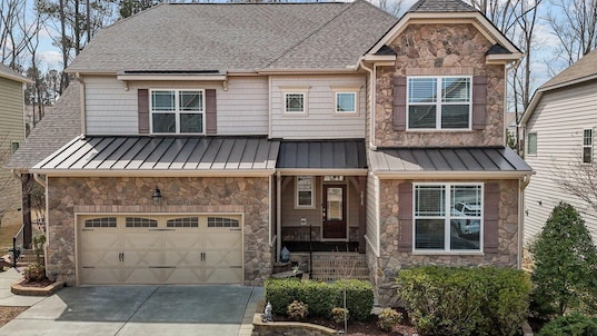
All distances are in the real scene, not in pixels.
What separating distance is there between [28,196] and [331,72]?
1015 cm

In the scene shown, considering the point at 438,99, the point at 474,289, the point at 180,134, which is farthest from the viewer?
the point at 180,134

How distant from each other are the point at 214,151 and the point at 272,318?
5332 mm

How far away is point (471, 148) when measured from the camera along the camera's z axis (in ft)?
37.6

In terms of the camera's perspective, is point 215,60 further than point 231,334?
Yes

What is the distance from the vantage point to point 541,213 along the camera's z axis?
17.1 m

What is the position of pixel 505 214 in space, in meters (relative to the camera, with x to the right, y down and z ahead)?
(5.05, 1.13, 10.67)

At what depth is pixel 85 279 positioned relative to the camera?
1205 centimetres

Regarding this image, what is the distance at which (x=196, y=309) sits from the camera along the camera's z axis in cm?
1021

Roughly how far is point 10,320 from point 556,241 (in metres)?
11.8

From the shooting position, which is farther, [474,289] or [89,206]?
[89,206]

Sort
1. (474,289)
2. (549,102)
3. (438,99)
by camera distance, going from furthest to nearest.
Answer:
(549,102)
(438,99)
(474,289)

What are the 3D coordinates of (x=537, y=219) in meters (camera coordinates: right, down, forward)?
(9.56, 2.07, 17.44)

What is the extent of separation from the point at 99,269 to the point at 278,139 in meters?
6.22

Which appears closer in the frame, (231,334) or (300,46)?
(231,334)

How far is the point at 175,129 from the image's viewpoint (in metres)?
13.6

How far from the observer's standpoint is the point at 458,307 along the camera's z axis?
28.5ft

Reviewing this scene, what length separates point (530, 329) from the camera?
8.81 m

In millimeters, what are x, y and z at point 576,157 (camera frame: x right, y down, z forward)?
(9413, -357, 14801)

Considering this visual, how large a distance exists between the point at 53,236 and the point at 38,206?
5383 mm

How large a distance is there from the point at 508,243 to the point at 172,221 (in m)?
8.68

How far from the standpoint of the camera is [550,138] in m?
16.6

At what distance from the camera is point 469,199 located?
421 inches
